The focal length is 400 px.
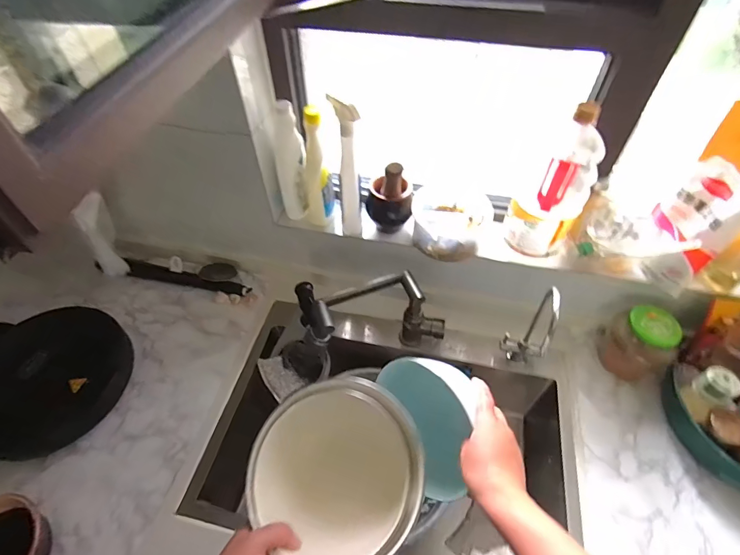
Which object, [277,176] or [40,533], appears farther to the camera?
[277,176]

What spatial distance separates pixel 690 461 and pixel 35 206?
37.51 inches

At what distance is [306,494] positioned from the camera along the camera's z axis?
0.559 meters

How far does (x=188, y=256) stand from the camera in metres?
0.931

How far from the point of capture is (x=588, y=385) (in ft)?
2.562

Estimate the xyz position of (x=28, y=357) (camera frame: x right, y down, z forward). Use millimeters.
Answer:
(-603, 142, 710)

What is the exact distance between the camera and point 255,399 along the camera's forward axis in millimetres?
778

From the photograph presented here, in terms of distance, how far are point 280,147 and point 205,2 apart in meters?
0.342

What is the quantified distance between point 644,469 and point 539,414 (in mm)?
190

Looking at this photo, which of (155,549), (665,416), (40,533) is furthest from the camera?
(665,416)

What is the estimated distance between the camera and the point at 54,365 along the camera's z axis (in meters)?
0.721

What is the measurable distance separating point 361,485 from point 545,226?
51.2 centimetres

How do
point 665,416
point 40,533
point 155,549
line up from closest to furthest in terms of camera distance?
point 40,533 < point 155,549 < point 665,416

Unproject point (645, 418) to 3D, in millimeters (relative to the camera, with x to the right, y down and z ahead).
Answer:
(510, 262, 745)

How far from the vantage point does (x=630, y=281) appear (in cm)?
75.4

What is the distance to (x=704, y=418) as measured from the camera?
0.654m

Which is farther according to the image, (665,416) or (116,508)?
(665,416)

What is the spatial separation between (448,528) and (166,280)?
81.1 cm

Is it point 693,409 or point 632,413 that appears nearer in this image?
point 693,409

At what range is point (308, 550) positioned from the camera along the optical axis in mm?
541

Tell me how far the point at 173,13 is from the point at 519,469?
584mm

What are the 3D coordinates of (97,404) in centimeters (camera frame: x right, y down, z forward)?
(-47.0, 21.8, 69.2)

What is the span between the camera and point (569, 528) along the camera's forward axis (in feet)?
2.101
